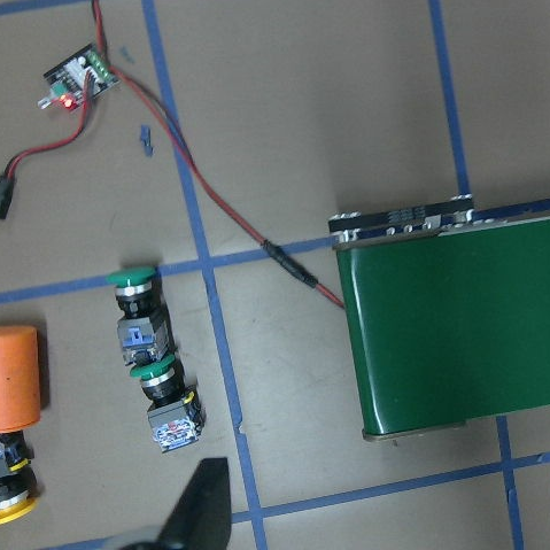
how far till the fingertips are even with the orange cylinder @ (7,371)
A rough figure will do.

Around 26 cm.

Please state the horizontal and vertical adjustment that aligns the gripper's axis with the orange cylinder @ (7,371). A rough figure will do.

Left: 29 cm; down: 5 cm.

